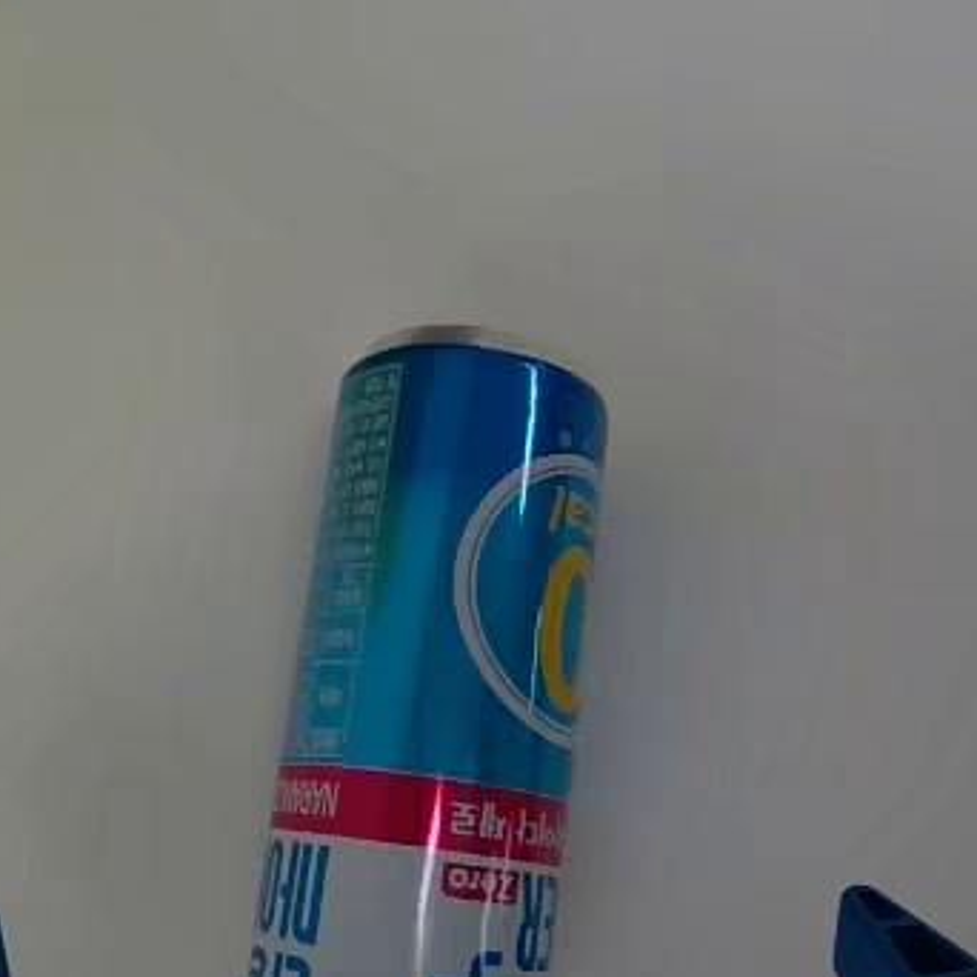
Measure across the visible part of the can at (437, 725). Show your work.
Physical size ~ 4.9 cm
Edge pixels: (293, 705), (573, 745)
Size in the image = sqrt((573 - 293)**2 + (745 - 705)**2) = 283 px
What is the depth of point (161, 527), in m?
0.246
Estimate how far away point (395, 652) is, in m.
0.187
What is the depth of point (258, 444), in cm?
25.0
